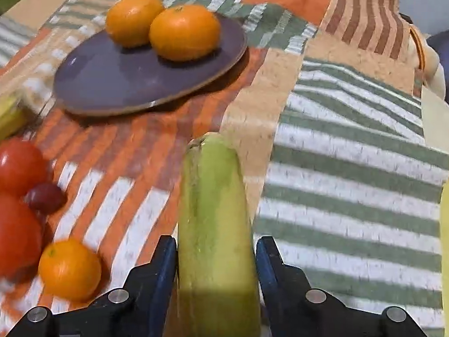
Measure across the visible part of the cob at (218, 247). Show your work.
True size ≈ 3.1 cm
Edges: (178, 247), (252, 247)
Apparent size = 252 - 178 = 74 px
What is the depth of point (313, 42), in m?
0.24
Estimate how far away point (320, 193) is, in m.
0.16
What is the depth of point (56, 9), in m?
0.34
